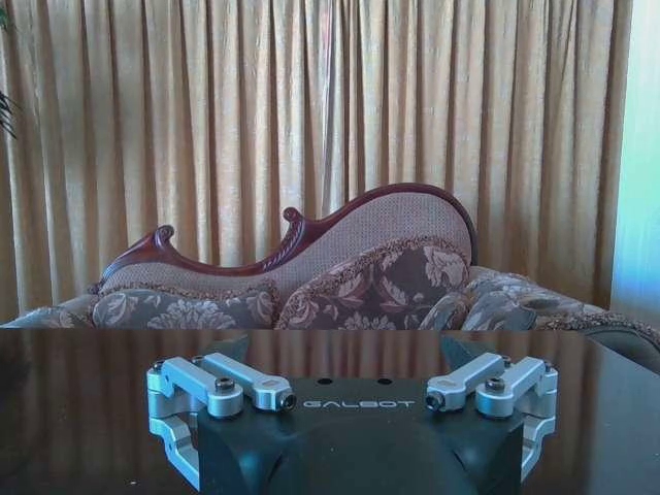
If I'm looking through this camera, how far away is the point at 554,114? 2.26 m.
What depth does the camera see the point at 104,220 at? 2.30 m.
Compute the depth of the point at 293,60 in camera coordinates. 2.18 m.
